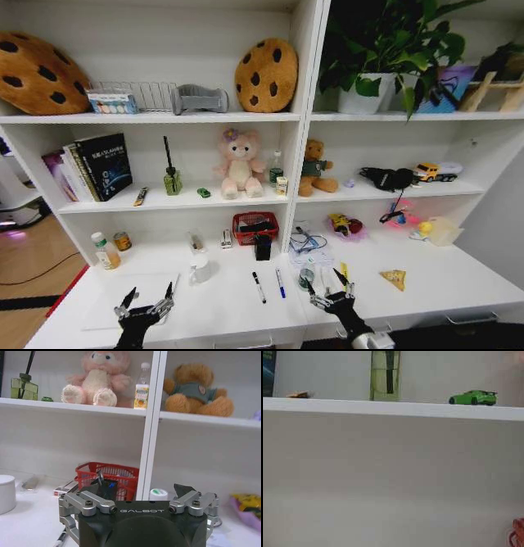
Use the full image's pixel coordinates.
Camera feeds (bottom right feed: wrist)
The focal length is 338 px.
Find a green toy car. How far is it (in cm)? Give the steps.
Pixel: (472, 398)
Opposite edges: (449, 398), (497, 398)
Size in the image = 497 - 449 = 48 px
Actual size ≈ 7.8 cm
Distance from the camera = focal length · actual size / size in the image = 338 · 7.8 / 48 = 54.9 cm
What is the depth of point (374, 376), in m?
0.55
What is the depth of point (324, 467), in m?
0.75
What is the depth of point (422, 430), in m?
0.72
